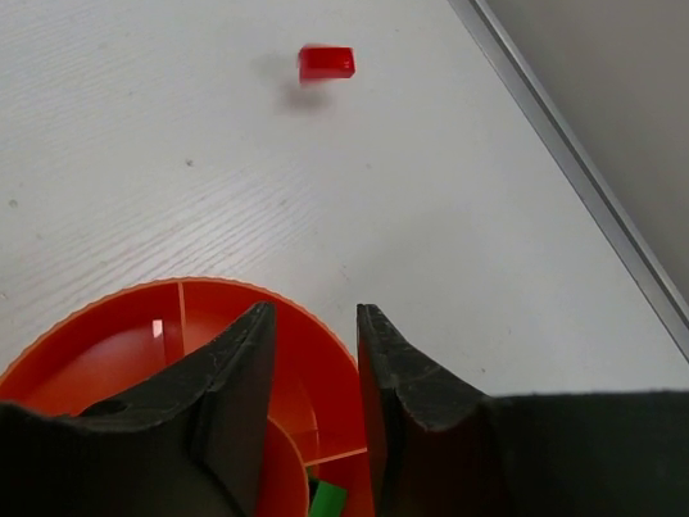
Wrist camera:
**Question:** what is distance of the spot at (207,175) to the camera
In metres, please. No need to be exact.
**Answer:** 0.29m

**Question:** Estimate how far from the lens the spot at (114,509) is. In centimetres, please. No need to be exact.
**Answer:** 5cm

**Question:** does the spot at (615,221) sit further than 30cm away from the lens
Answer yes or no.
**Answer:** Yes

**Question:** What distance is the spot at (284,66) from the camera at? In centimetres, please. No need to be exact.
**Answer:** 33cm

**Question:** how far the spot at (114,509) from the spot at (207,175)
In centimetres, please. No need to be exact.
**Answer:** 26cm

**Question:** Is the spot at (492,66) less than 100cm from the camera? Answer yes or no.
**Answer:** Yes

